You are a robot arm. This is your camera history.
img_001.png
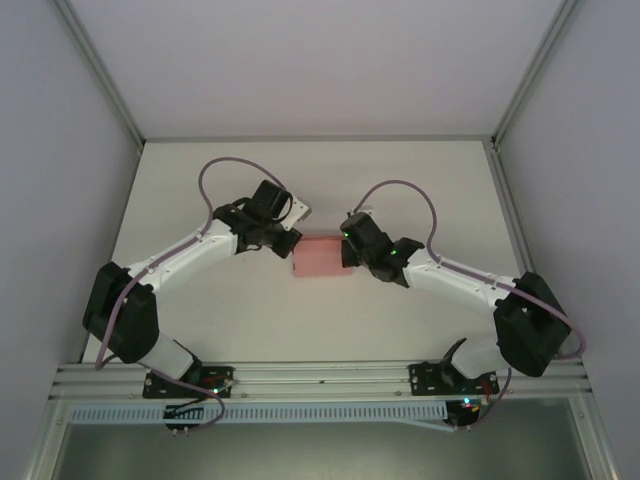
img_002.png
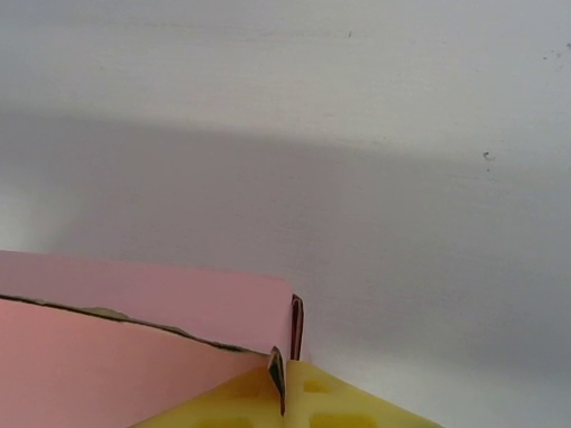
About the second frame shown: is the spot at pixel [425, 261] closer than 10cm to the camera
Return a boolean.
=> False
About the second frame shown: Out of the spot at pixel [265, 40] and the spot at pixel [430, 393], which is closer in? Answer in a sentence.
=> The spot at pixel [430, 393] sits closer.
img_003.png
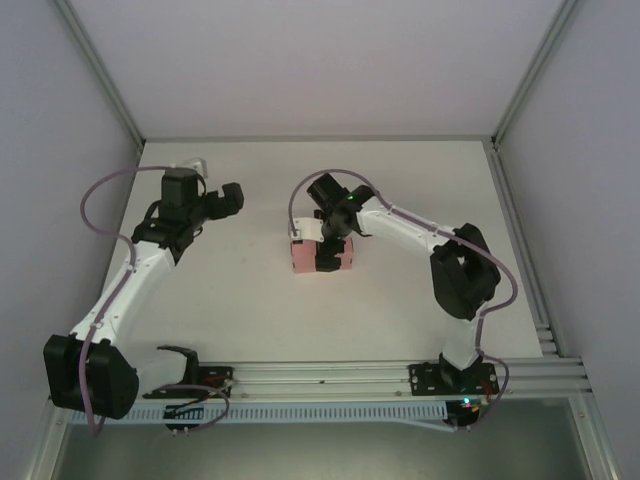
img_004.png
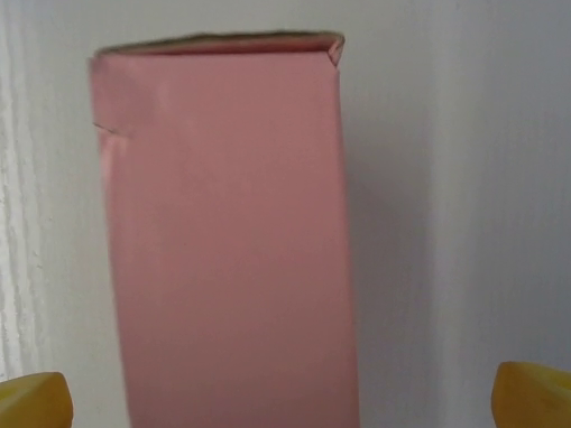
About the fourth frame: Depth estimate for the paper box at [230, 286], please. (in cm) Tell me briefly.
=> About 7.4cm from the camera.
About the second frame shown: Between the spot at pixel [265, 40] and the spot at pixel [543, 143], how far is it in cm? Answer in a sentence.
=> My estimate is 14.9cm.
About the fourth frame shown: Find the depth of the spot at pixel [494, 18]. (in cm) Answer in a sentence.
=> That's 17.9cm.
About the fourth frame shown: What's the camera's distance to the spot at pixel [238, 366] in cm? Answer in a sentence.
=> The camera is 7.6cm from the spot at pixel [238, 366].
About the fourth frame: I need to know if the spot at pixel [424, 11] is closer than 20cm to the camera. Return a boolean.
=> True
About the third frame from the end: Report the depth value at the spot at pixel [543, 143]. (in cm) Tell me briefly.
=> 20.9cm or so.
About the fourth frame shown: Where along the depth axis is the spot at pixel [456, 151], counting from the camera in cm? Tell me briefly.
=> 18.1cm.
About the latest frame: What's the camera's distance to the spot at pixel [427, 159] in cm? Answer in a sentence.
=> It's 18.0cm away.
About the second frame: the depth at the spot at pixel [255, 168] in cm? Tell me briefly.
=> Around 21.9cm.
